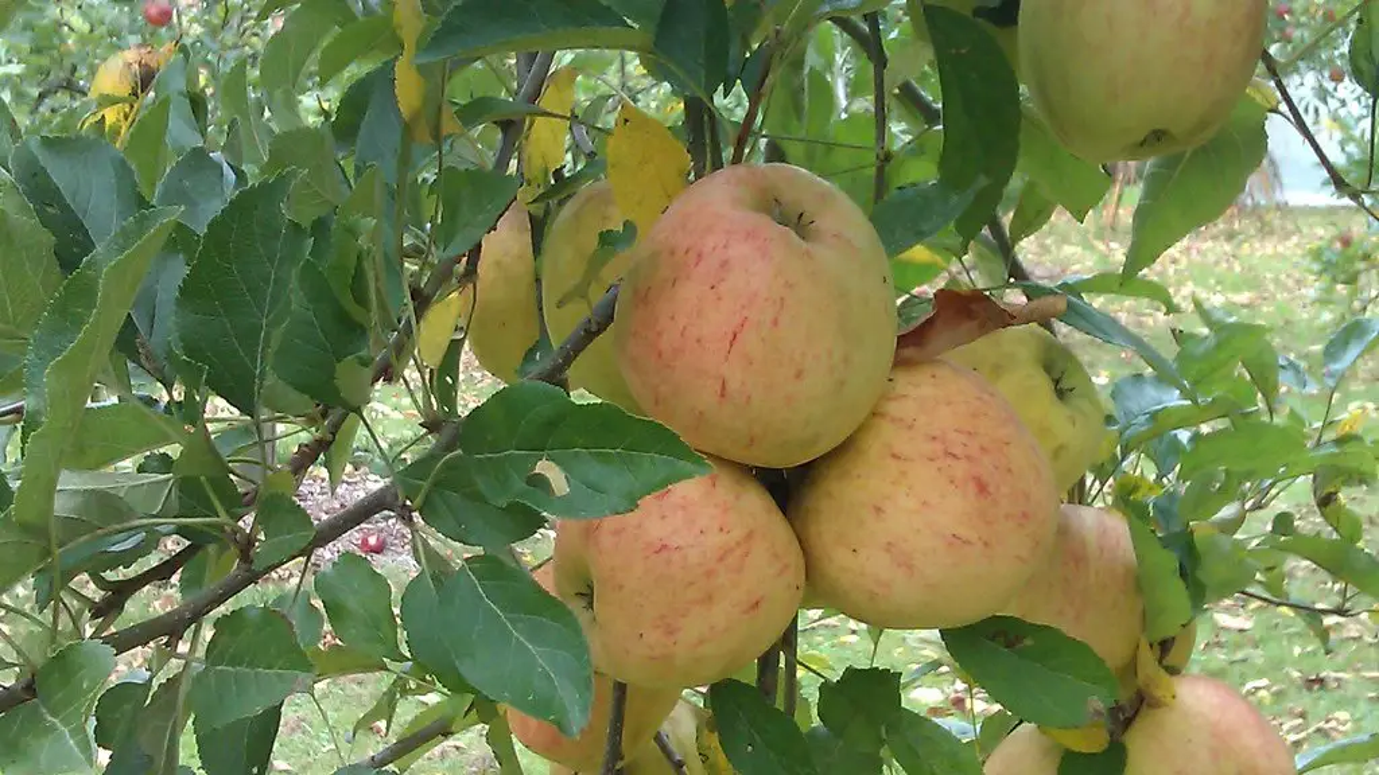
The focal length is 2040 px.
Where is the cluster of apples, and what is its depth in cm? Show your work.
Position in the image: (818, 412)
Endpoints: (476, 308), (1138, 595)
Apparent span = √((1138 - 476)² + (595 - 308)²) = 722 px
Real span ≈ 19.6 cm
Distance = focal length × real span / apparent span = 2040 × 19.6 / 722 = 55.4 cm
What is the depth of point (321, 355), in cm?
50.3
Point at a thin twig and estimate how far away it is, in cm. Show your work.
Position in the image: (878, 102)
Endpoints: (874, 11), (880, 201)
Apparent span = √((880 - 874)² + (201 - 11)²) = 190 px
Real span ≈ 6.2 cm
Distance = focal length × real span / apparent span = 2040 × 6.2 / 190 = 66.6 cm
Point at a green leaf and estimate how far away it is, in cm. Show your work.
Position in the image: (77, 351)
Endpoints: (14, 514), (144, 211)
Apparent span = √((144 - 14)² + (514 - 211)²) = 330 px
Real span ≈ 7.4 cm
Distance = focal length × real span / apparent span = 2040 × 7.4 / 330 = 45.7 cm
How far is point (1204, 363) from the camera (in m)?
0.806
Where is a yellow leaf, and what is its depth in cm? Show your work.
Position in the image: (644, 166)
Endpoints: (634, 105), (649, 228)
Apparent span = √((649 - 634)² + (228 - 105)²) = 124 px
Real span ≈ 3.5 cm
Distance = focal length × real span / apparent span = 2040 × 3.5 / 124 = 57.6 cm
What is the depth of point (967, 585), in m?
0.549
